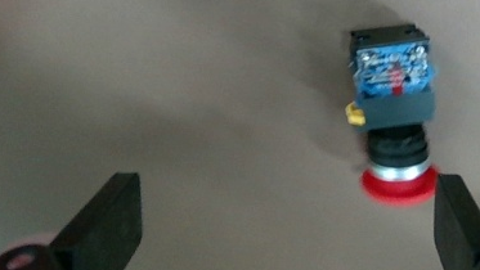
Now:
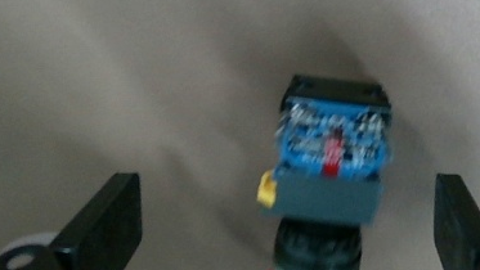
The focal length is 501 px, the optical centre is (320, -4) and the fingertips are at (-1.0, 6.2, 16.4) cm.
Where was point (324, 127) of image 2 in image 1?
[387, 63]
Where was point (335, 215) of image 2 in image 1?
[406, 120]
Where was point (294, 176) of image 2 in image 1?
[373, 101]
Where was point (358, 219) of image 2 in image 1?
[422, 118]
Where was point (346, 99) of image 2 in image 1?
[397, 41]
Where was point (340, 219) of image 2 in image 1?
[409, 121]
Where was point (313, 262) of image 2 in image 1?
[397, 154]
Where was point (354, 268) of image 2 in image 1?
[425, 151]
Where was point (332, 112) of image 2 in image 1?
[390, 52]
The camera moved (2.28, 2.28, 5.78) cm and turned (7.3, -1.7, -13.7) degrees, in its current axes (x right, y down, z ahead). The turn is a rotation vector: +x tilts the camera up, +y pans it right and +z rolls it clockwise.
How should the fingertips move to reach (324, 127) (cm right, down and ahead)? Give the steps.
In image 1: (387, 63)
Lens distortion: small
Without the rotation = (387, 63) rotated by (-7.3, 1.7, 13.7) degrees = (378, 146)
Parallax in x = 378 - 324 = 54 px
Pixels from centre = 378 - 320 = 58 px
Depth = (focal length × move right - pixels from centre × move ahead) / parallax = (501 × 2.28 - 58 × 5.78) / 54 = (1142.28 - 335.24) / 54 = 807.04 / 54 = 14.9 cm
Right of the camera = (x - centre x) × depth / focal length = (324 - 320) × 14.9 / 501 = 0.1 cm
Down from the camera = (y - centre y) × depth / focal length = (127 - (-4)) × 14.9 / 501 = 3.9 cm
Offset = (right, down, depth) - fingertips = (0.1, 3.9, 14.9) - (-1.0, 6.2, 16.4) = (1.1, -2.3, -1.5) cm
Between the fingers? no
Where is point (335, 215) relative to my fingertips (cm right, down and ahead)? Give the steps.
In image 1: (406, 120)
Lens distortion: small
Without the rotation = (406, 120) rotated by (-7.3, 1.7, 13.7) degrees = (384, 210)
Parallax in x = 384 - 335 = 49 px
Pixels from centre = 384 - 320 = 64 px
Depth = (focal length × move right - pixels from centre × move ahead) / parallax = (501 × 2.28 - 64 × 5.78) / 49 = (1142.28 - 369.92) / 49 = 772.36 / 49 = 15.8 cm
Right of the camera = (x - centre x) × depth / focal length = (335 - 320) × 15.8 / 501 = 0.5 cm
Down from the camera = (y - centre y) × depth / focal length = (215 - (-4)) × 15.8 / 501 = 6.9 cm
Offset = (right, down, depth) - fingertips = (0.5, 6.9, 15.8) - (-1.0, 6.2, 16.4) = (1.5, 0.7, -0.6) cm
Between the fingers? yes
